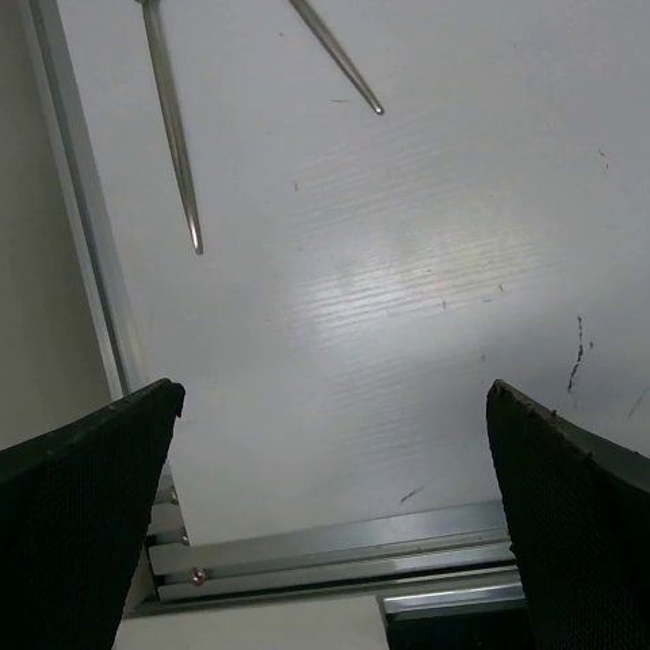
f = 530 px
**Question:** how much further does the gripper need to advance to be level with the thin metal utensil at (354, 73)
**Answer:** Still 22.4 cm.

